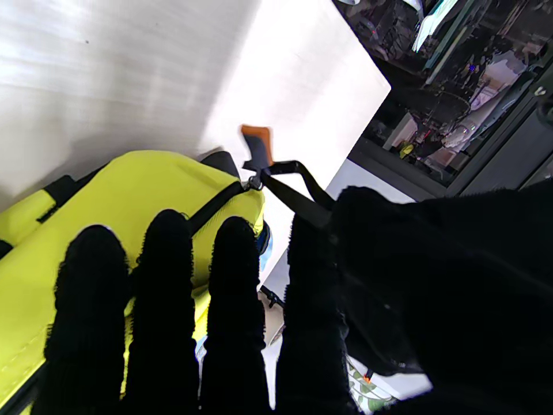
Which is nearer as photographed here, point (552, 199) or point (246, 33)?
point (552, 199)

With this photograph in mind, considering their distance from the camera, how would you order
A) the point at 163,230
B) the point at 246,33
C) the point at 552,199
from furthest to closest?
the point at 246,33
the point at 552,199
the point at 163,230

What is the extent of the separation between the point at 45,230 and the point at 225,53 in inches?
5.68

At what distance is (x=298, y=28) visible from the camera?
249 millimetres

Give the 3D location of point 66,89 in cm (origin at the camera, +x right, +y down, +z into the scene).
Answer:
(-8.9, -5.0, 12.5)

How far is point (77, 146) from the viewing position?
5.70 inches

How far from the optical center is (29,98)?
0.12m

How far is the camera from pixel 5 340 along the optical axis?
107 millimetres

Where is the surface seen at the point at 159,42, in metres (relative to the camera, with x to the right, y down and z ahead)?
(-0.058, -0.082, 0.151)

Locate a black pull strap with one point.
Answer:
(297,199)

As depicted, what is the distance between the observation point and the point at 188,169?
0.551ft

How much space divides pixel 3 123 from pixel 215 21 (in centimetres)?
11.8

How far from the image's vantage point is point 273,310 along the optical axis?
3.353 ft

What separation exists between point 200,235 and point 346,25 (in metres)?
0.28

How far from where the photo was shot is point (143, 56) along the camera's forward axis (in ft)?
0.49

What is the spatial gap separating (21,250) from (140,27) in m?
0.11

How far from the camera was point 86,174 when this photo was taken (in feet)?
0.52

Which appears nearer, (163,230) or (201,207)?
(163,230)
